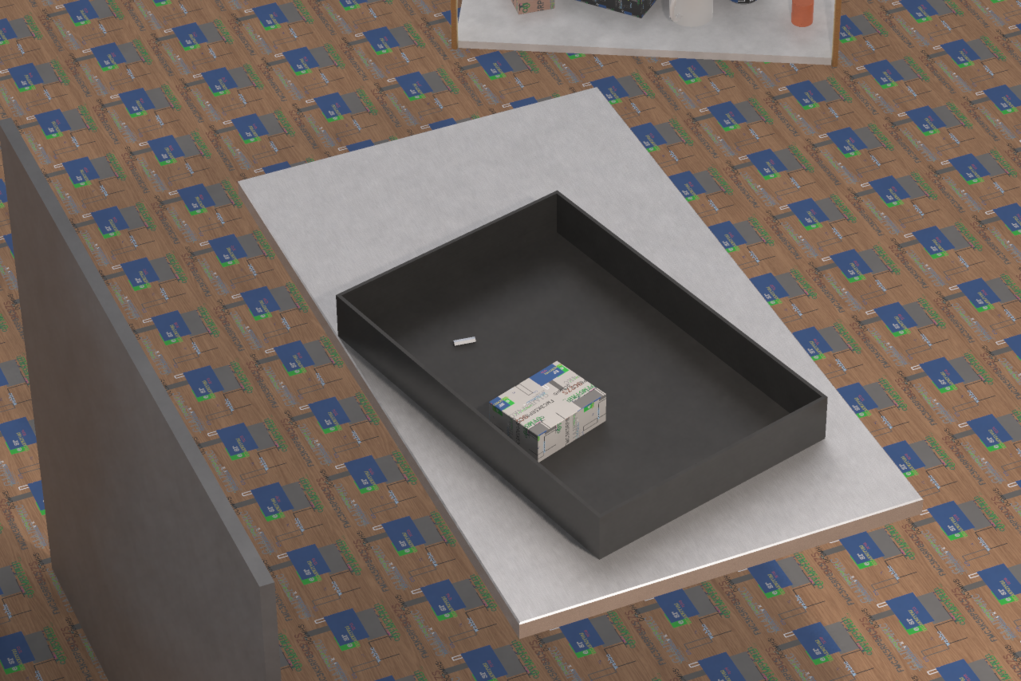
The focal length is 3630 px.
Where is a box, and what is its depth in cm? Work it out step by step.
Position in the image: (549, 411)
Edges: (507, 436), (590, 384)
Apparent span = sqrt((590 - 507)^2 + (436 - 384)^2) = 98 px
Real span ≈ 13.8 cm
Distance from the camera = focal length * real span / apparent span = 3630 * 13.8 / 98 = 511.2 cm
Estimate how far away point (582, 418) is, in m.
5.011
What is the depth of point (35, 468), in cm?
601.3
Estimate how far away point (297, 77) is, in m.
6.873
